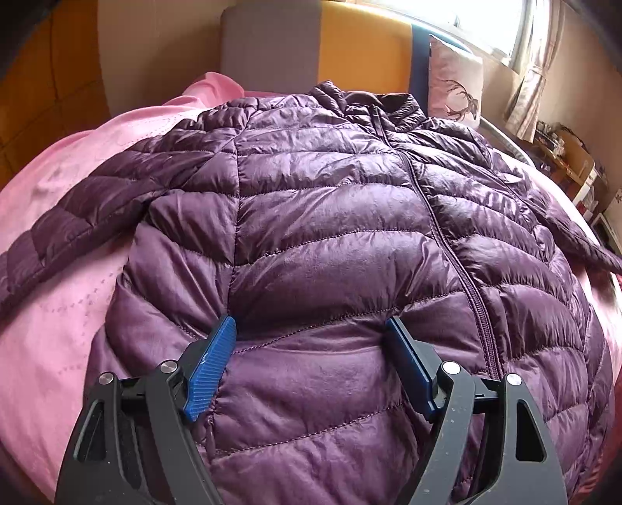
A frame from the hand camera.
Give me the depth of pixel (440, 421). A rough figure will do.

Depth: 5 cm.

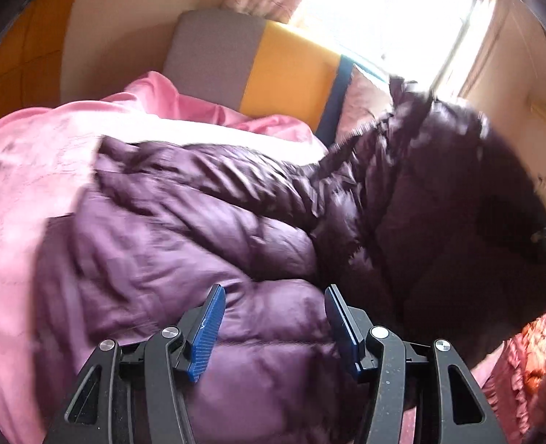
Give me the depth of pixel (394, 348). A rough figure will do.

Depth: 6 cm.

